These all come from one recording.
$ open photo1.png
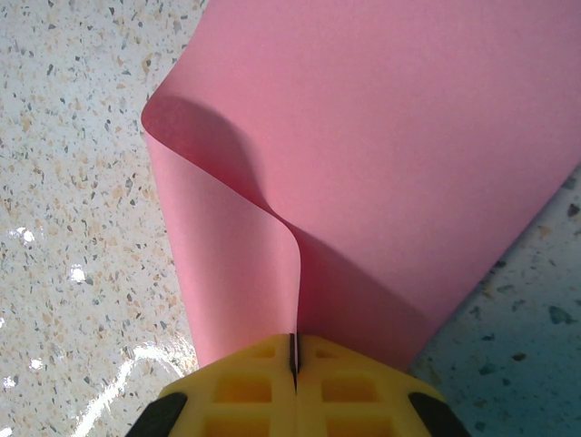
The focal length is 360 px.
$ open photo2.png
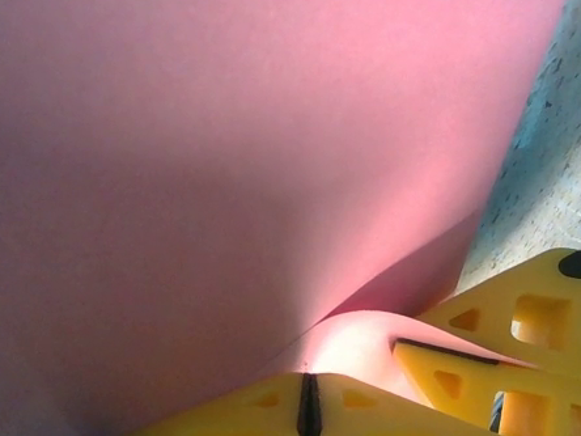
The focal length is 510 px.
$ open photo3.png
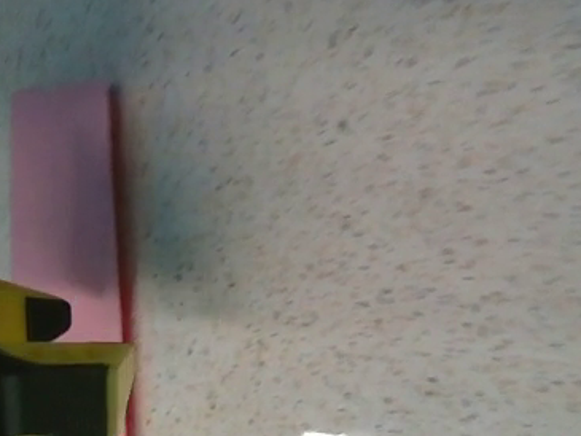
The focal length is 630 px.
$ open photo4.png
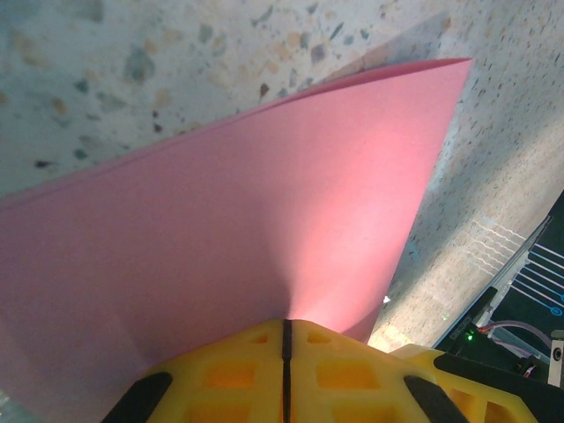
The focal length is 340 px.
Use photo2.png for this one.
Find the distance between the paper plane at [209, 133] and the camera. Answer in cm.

5.3 cm

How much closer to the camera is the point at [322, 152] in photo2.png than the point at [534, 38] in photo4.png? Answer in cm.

4.9 cm

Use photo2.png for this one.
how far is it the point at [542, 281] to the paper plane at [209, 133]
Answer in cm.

8.2 cm

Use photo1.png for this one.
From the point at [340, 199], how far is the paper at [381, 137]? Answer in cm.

1.7 cm

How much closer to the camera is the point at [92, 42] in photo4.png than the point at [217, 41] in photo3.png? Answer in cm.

23.5 cm

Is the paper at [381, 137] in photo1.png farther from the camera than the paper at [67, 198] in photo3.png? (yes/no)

no

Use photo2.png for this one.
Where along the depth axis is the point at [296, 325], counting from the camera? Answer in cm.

8.5 cm

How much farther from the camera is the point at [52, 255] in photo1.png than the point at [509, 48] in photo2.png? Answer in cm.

4.9 cm

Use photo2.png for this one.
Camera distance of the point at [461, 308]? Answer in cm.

10.8 cm

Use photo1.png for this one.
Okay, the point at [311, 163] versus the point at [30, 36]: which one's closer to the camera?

the point at [311, 163]

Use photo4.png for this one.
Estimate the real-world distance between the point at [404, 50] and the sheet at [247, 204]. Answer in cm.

4.6 cm

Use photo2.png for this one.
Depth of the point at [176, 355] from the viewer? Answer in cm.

6.7 cm

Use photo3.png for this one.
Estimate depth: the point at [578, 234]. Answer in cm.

18.9 cm

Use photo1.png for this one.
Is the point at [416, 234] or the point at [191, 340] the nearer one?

the point at [416, 234]

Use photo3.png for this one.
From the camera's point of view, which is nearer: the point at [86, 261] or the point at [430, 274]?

the point at [430, 274]

